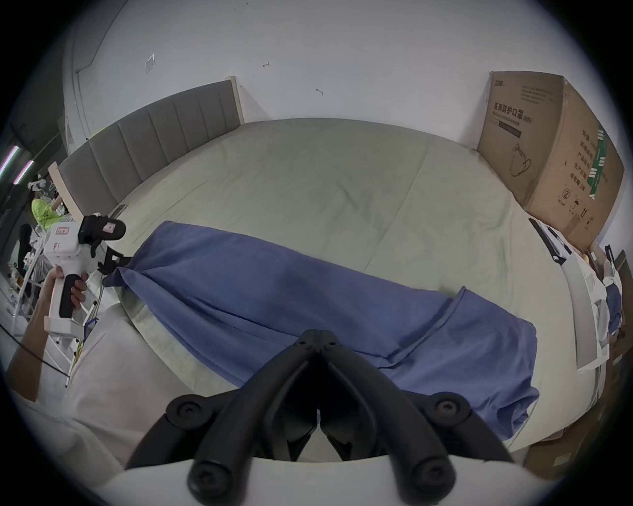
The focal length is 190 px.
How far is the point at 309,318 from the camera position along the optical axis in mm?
181

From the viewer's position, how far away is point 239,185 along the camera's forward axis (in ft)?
1.291

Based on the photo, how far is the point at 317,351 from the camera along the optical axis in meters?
0.081

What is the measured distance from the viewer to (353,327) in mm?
169

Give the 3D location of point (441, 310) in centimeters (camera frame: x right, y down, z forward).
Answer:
(13.5, 6.2, 16.8)

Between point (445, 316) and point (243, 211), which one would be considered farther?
point (243, 211)

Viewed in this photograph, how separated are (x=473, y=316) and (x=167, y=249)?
0.450m

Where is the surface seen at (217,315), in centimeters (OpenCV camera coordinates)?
(-11.2, 7.0, 18.7)

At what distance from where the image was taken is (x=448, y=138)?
2.383 ft

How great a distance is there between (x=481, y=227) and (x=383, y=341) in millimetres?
313

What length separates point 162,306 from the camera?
185mm

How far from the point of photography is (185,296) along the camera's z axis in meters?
0.199

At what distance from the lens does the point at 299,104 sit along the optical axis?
35.37 inches

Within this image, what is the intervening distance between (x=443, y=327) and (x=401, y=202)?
0.243 m

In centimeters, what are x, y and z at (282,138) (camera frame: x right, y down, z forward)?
(-12.9, -44.4, 62.9)

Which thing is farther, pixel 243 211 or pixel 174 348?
pixel 243 211

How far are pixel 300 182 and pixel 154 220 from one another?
14.62 inches

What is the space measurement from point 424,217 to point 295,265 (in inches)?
9.41

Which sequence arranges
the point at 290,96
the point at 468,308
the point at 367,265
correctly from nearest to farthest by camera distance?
the point at 468,308 < the point at 367,265 < the point at 290,96

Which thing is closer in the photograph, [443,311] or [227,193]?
[443,311]

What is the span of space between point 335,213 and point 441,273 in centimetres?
18.8

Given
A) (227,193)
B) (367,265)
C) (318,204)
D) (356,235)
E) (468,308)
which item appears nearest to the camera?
(468,308)

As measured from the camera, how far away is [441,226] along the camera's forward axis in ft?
0.908
